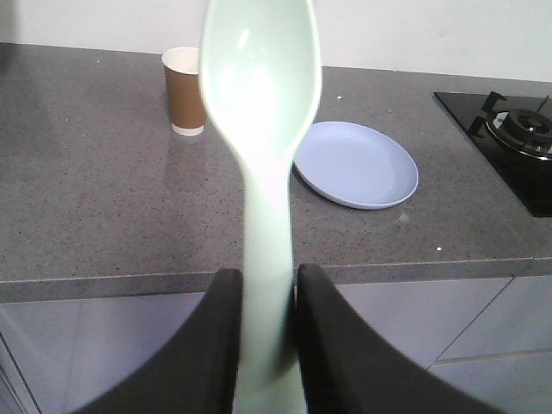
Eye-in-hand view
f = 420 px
Seen from the camera, point (208, 281) lies at a depth of 20.0 inches.
Seen from the camera, point (97, 324) lies at a depth of 23.7 inches.
Seen from the camera, point (392, 146) lies at a depth of 28.6 inches.
Seen from the camera, point (54, 315) lies at a depth of 22.4 inches.
Seen from the camera, point (415, 84) lies at a depth of 36.4 inches.
Seen from the camera, point (498, 39) lies at a depth of 42.8 inches.
The depth of point (398, 81) is 36.1 inches.
The straight-line distance between point (392, 146) and point (398, 81) is 10.1 inches.
